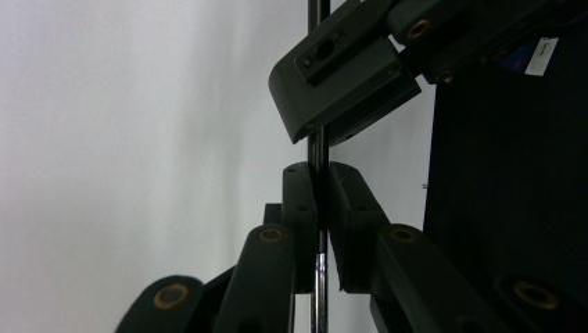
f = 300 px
[request] ok so the thin dark rod at pixel (318,149) and the spot at pixel (386,301), which one is further away from the camera in this shot
[reply] The thin dark rod at pixel (318,149), I'd say.
[request] ok so the spot at pixel (526,190) and the spot at pixel (182,58), which one is further away from the camera in this shot
[reply] The spot at pixel (526,190), I'd say.
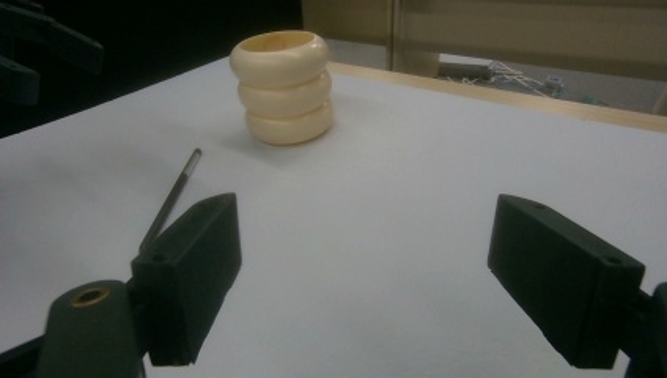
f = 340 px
[request] ok so the pen at pixel (169,199) and the spot at pixel (423,227), which one is further away from the camera in this shot
[reply] The pen at pixel (169,199), I'd say.
[request] ok so the spot at pixel (217,167) and the spot at pixel (269,318), which one is further away from the camera in this shot
[reply] The spot at pixel (217,167), I'd say.
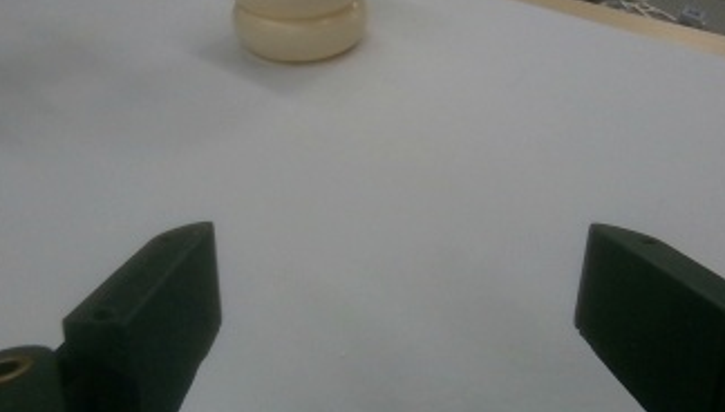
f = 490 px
[request] ok so the spot at pixel (703,10) and the spot at pixel (488,263), which one is further away from the camera in this shot
[reply] The spot at pixel (703,10), I'd say.
[request] ok so the spot at pixel (229,366) and the spot at pixel (421,240), which one is further away from the camera in this shot
[reply] The spot at pixel (421,240), I'd say.
